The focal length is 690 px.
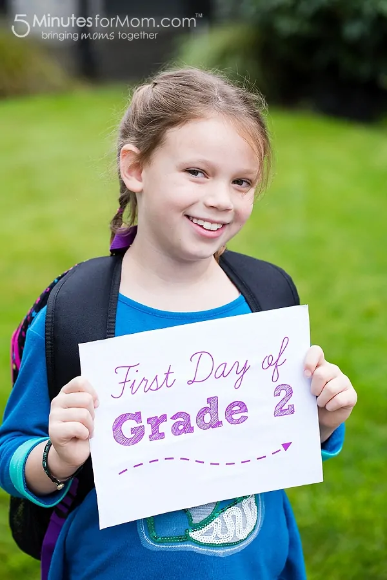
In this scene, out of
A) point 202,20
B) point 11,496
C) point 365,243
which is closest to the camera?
point 11,496

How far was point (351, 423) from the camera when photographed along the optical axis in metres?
3.14

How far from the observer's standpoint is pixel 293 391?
1408 millimetres

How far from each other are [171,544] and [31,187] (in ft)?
16.8

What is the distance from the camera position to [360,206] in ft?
18.5

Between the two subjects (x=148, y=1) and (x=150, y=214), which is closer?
(x=150, y=214)

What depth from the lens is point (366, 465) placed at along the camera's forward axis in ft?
9.45

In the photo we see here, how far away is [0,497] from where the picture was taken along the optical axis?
265 cm

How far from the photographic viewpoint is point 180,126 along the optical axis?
1351 mm

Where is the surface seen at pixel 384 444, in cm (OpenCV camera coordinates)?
(83, 68, 302)

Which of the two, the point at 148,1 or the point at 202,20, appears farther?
the point at 148,1

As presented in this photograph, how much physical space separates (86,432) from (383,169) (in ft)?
18.9

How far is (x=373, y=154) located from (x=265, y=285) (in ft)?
18.7

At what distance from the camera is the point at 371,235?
5.15 m

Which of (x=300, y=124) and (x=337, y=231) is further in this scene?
(x=300, y=124)

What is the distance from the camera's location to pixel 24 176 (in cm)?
631

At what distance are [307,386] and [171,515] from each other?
14.8 inches

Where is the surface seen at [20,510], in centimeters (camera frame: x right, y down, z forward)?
(-39, 49, 155)

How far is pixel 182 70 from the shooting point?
1.53 metres

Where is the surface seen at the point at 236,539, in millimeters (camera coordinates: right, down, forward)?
(85, 494, 1375)

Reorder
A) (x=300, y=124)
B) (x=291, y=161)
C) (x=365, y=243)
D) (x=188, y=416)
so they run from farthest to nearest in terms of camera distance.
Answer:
1. (x=300, y=124)
2. (x=291, y=161)
3. (x=365, y=243)
4. (x=188, y=416)

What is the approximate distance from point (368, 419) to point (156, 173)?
218cm

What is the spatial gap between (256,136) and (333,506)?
5.68 feet
